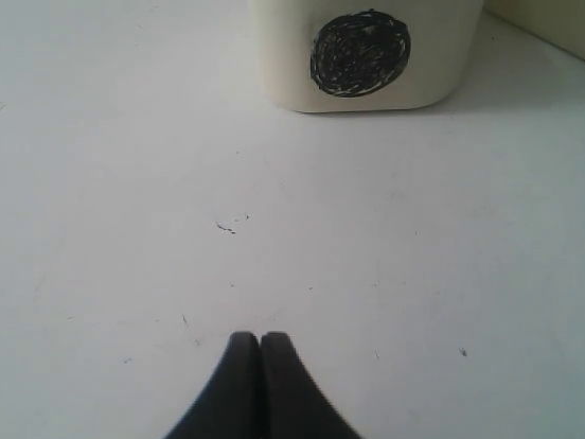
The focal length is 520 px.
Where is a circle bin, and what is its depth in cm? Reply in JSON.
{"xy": [365, 64], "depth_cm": 31.7}
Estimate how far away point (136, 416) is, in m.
0.25
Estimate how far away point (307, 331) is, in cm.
27.2
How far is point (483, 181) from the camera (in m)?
0.33
